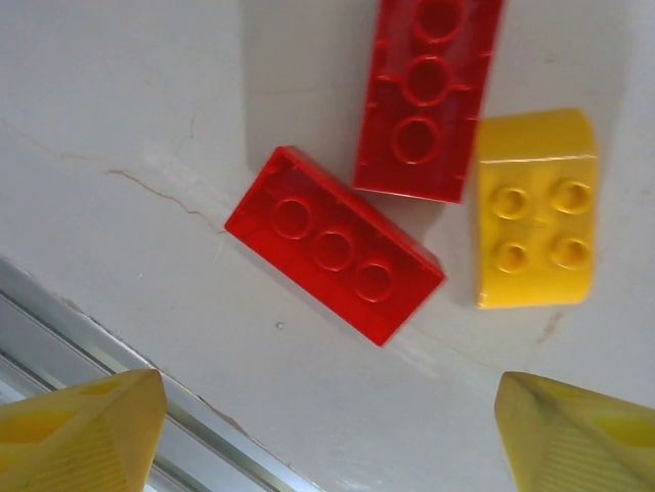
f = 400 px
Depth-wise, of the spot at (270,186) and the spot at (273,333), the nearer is the spot at (270,186).
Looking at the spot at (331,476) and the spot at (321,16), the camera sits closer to the spot at (321,16).
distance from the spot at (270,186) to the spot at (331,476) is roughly 14 centimetres
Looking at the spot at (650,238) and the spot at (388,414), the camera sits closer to the spot at (650,238).
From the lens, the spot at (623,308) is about 14 centimetres away.
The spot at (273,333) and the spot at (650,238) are 14 centimetres apart.
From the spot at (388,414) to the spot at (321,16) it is 15 centimetres.
